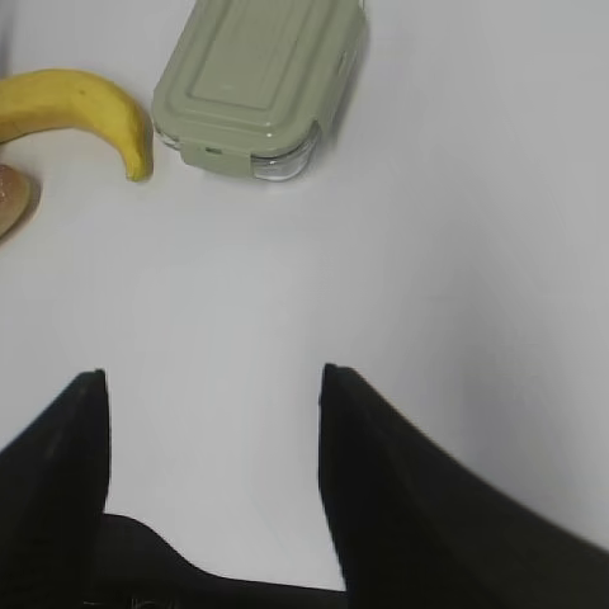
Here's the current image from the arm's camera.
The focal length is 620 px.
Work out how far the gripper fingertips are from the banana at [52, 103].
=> The gap is 351 millimeters.
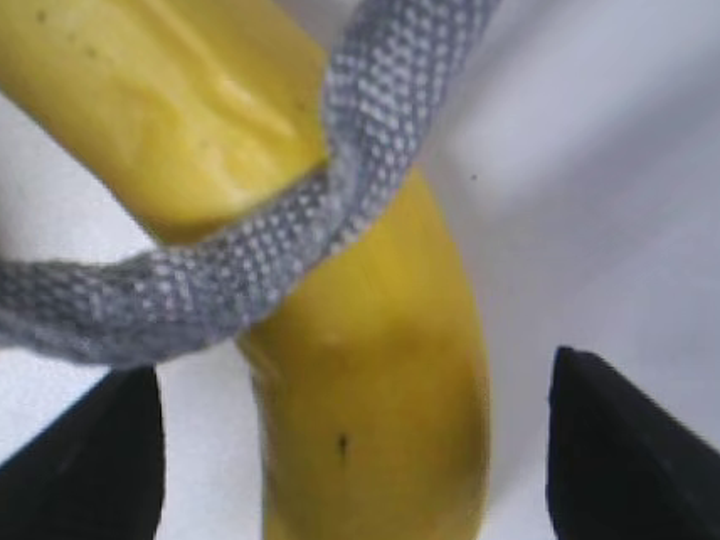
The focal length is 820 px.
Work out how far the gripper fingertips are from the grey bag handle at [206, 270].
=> The gap is 33 millimeters.
